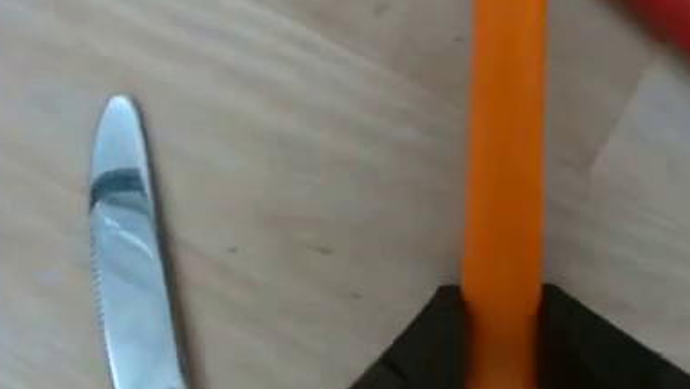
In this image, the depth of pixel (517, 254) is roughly 0.087 metres.
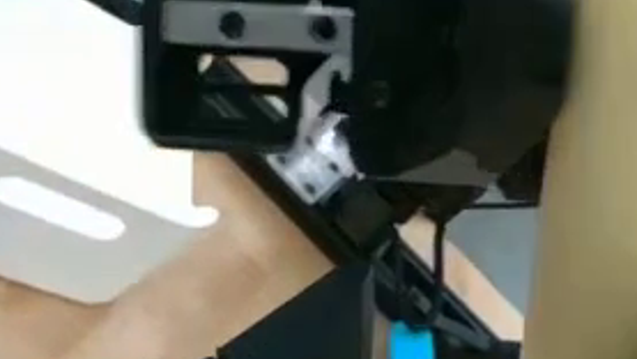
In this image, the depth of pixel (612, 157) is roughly 0.090 metres.
